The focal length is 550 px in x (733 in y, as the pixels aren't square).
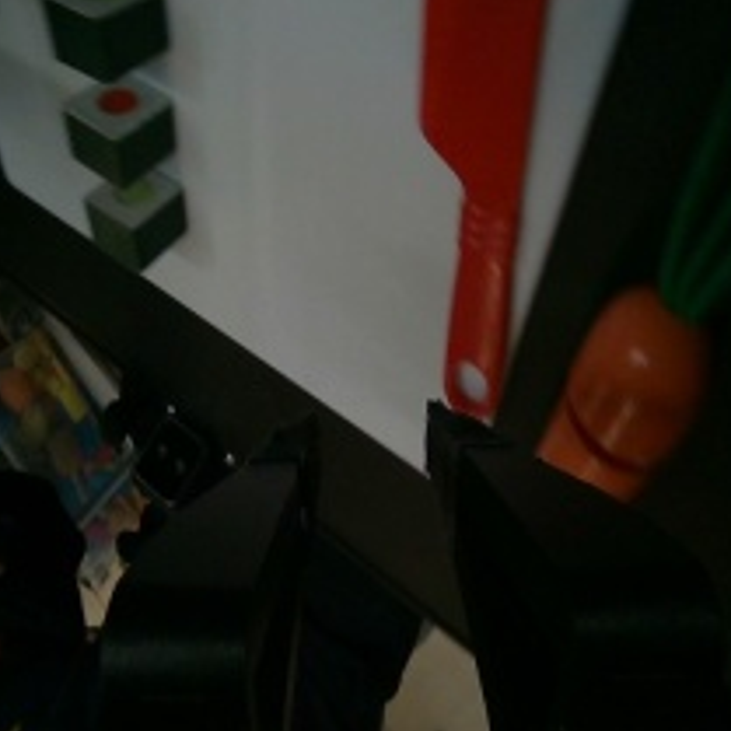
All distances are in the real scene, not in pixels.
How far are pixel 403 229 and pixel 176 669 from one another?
0.198m

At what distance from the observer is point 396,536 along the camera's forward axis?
0.326 meters

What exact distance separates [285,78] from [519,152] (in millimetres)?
117

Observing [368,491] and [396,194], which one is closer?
[396,194]

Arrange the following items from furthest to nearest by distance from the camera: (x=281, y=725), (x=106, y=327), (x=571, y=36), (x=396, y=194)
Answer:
(x=106, y=327) → (x=396, y=194) → (x=571, y=36) → (x=281, y=725)

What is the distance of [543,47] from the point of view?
0.620 feet

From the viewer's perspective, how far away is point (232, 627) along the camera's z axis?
0.070 meters

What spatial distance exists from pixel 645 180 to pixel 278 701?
16.7 cm

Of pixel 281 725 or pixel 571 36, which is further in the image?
pixel 571 36

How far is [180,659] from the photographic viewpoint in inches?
2.71

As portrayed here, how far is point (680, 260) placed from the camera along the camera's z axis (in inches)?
7.30

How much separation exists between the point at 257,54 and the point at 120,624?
0.236 m

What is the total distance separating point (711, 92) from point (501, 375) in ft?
0.355

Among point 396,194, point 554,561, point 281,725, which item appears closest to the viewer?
point 554,561

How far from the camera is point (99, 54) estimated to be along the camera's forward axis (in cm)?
25.8

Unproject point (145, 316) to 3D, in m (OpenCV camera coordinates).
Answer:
(-0.167, -0.028, 0.405)

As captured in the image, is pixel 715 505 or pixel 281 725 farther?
pixel 715 505

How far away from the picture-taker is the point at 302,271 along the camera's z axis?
0.961ft

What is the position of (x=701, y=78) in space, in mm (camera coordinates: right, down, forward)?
(101, -64, 168)

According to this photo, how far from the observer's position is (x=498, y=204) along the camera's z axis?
213mm

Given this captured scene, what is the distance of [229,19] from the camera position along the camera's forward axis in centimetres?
26.3

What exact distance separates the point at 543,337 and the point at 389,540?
0.486 ft

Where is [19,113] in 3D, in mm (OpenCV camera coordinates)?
(-272, -148, 414)
